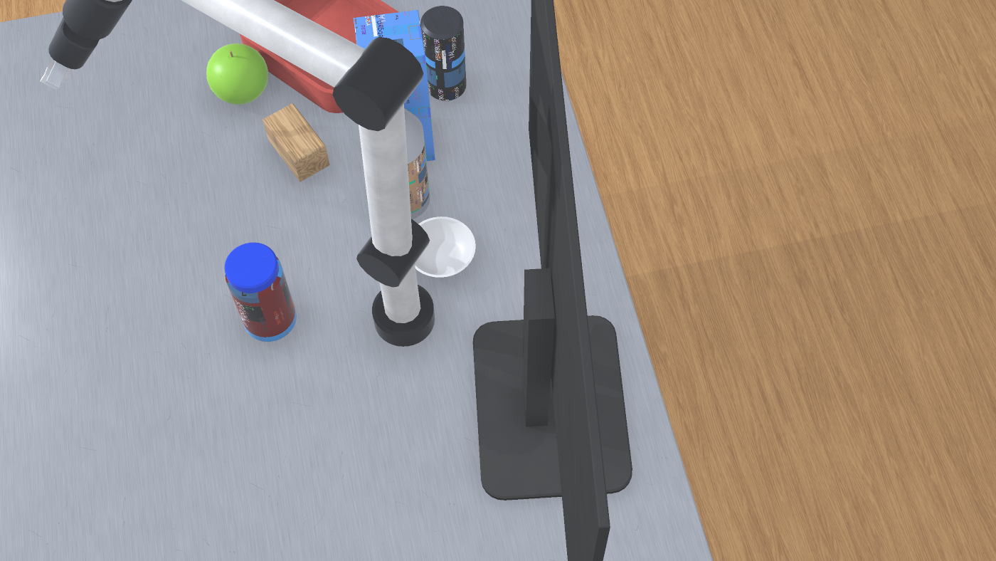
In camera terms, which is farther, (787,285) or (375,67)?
(787,285)

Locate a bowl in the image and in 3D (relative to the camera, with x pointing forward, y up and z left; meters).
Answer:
[445,248], at (1.587, 0.040, 0.064)

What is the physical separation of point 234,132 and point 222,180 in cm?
7.5

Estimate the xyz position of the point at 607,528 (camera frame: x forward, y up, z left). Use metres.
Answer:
(0.911, -0.175, -0.078)

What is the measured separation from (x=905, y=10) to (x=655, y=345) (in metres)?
0.998

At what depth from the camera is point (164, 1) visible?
5.853 feet

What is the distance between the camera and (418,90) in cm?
152.2

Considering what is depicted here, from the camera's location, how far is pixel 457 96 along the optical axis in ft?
5.557

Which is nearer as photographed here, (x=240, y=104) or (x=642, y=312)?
(x=240, y=104)

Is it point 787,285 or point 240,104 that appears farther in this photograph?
point 787,285

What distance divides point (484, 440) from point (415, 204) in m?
0.314

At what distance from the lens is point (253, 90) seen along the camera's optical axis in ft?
5.441

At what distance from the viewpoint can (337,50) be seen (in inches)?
44.52

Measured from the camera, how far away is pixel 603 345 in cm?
151.5

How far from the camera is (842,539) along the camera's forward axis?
224.4 cm

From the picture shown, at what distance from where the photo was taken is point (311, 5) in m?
1.775

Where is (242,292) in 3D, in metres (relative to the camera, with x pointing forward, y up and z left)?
(1.428, -0.014, 0.283)

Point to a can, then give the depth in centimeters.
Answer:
(444,52), 160.6 centimeters

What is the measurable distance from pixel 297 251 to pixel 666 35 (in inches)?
56.08
